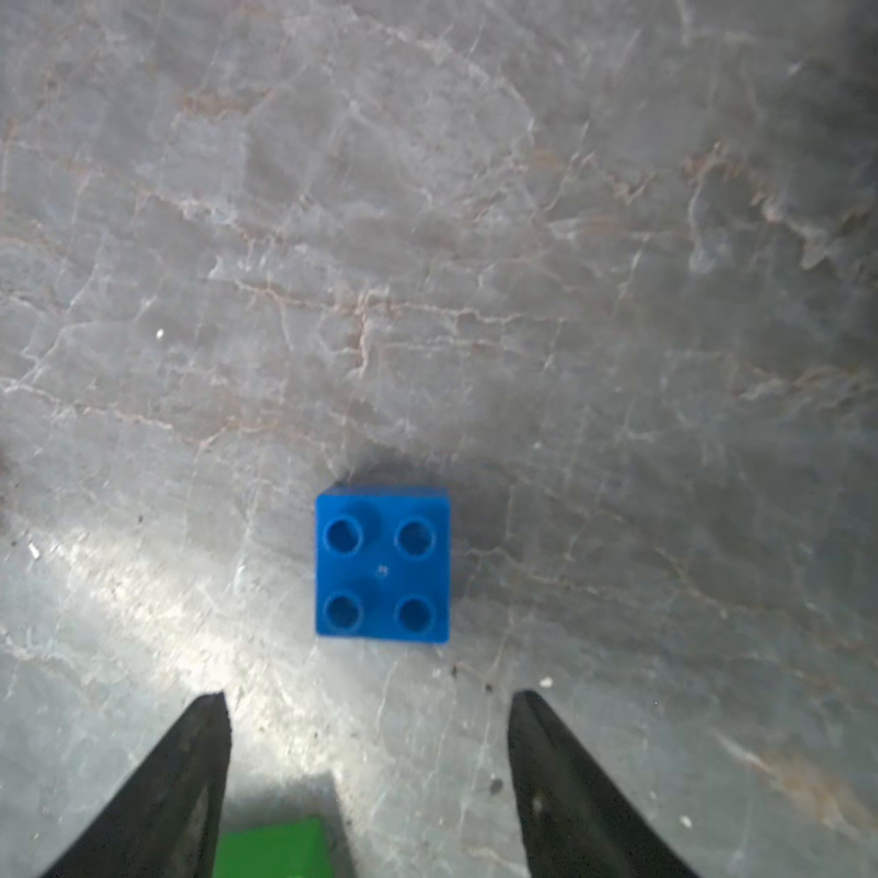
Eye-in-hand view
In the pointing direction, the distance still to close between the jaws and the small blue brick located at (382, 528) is 30 mm.
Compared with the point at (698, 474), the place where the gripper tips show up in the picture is lower.
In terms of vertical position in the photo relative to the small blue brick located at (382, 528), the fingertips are further down.
